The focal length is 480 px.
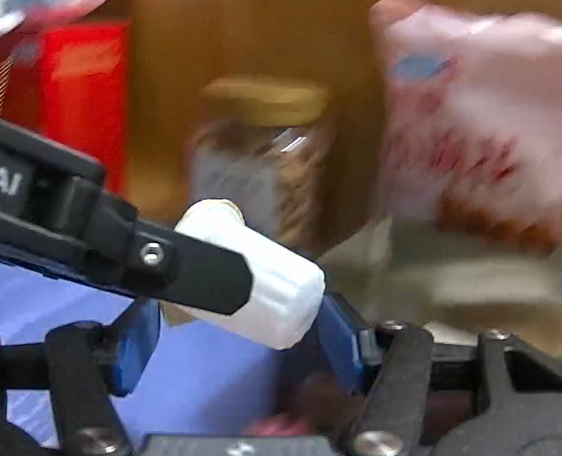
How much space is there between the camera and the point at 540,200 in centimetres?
25.4

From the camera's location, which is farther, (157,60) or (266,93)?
(157,60)

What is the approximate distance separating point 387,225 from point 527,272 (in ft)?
0.31

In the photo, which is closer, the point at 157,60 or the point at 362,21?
the point at 362,21

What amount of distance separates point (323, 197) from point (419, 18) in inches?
6.17

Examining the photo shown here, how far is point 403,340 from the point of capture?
95 mm

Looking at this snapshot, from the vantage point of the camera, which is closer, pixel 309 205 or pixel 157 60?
pixel 309 205

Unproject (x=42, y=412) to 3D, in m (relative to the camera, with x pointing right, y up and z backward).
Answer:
(-0.123, -0.100, -0.217)

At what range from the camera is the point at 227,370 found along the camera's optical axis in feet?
0.91

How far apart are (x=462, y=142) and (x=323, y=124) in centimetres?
10.9

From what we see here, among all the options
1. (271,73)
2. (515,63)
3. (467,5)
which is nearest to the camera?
(515,63)

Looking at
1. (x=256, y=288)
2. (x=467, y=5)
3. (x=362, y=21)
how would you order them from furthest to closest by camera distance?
(x=362, y=21) > (x=467, y=5) > (x=256, y=288)

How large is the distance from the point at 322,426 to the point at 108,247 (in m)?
0.16

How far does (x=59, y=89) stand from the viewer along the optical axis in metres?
0.36

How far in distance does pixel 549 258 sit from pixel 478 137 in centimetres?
8.6

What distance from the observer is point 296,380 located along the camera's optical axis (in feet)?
0.73

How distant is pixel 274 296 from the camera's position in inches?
5.39

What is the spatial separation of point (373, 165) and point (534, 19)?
17.2 centimetres

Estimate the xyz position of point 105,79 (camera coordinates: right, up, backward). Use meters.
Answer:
(-0.159, 0.134, -0.398)

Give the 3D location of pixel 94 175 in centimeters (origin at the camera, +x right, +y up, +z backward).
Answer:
(-3.6, 1.0, -8.8)

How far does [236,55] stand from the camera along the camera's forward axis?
1.330ft

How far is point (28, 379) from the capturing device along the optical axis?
83mm

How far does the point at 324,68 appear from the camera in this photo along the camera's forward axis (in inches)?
14.68
